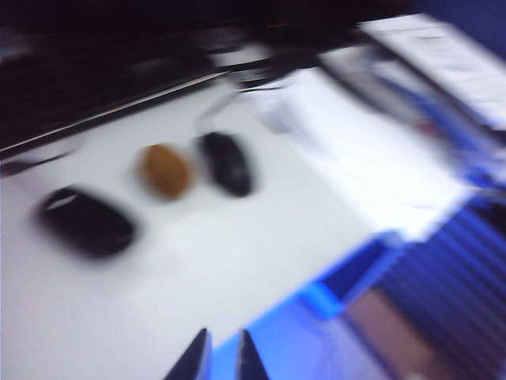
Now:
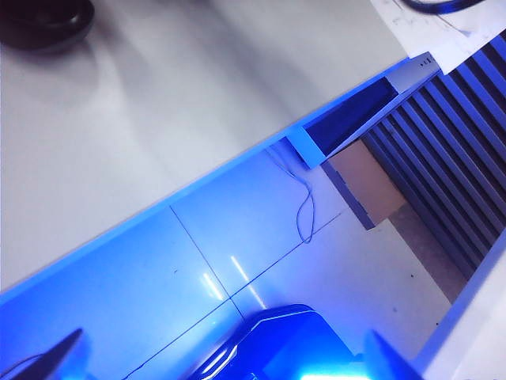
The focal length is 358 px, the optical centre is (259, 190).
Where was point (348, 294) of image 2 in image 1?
out of view
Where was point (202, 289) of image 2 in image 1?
out of view
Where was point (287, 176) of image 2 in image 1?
[307, 331]
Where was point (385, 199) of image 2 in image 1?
[412, 351]
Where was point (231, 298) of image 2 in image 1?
out of view
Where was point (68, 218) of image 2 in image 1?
out of view
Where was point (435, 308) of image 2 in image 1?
out of view
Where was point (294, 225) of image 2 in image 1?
out of view
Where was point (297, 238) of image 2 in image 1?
out of view
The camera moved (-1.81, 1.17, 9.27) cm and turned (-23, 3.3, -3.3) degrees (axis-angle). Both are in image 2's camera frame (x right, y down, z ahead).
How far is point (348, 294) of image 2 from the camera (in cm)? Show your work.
Match in image 1: out of view, so can't triangulate
Depth by eye ≈ 111.1 cm
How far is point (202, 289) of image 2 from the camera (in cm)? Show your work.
Match in image 1: out of view, so can't triangulate
Depth by eye ≈ 96.9 cm
